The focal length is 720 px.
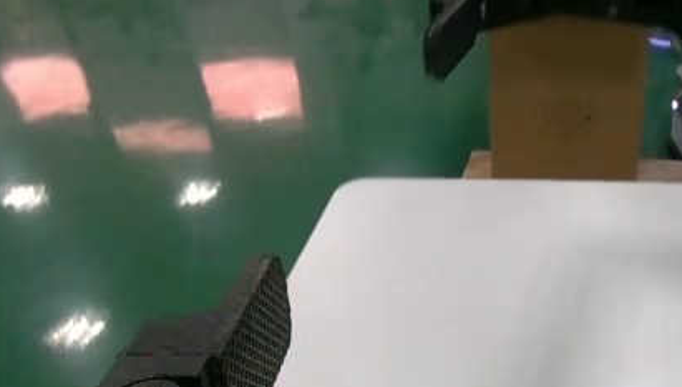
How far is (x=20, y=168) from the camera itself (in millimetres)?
2263

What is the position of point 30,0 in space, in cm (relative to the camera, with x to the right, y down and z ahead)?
(-134.6, -84.6, 350.5)

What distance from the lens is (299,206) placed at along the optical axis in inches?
80.59

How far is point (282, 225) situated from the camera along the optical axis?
6.462ft

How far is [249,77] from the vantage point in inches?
108.95

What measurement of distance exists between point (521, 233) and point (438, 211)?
6.9 cm

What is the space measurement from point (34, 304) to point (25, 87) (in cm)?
121.4

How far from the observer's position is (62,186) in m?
2.174

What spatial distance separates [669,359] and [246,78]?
2450mm

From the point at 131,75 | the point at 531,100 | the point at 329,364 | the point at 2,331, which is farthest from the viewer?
the point at 131,75

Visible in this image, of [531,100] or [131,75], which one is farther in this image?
[131,75]

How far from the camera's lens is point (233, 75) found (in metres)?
2.769

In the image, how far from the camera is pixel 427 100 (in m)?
2.573

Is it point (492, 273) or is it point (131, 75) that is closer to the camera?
point (492, 273)

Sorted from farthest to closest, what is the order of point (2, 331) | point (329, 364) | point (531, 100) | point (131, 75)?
point (131, 75), point (2, 331), point (531, 100), point (329, 364)

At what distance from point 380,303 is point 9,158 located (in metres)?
2.086

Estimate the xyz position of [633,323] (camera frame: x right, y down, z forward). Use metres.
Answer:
(0.191, 0.084, 0.445)

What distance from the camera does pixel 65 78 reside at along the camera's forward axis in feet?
9.092

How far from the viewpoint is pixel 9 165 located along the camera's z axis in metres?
2.278

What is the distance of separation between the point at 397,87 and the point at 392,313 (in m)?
2.261

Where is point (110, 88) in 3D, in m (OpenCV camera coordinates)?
(-0.782, -0.359, 2.694)

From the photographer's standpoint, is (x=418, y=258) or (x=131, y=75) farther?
(x=131, y=75)

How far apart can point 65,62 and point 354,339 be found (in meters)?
2.706
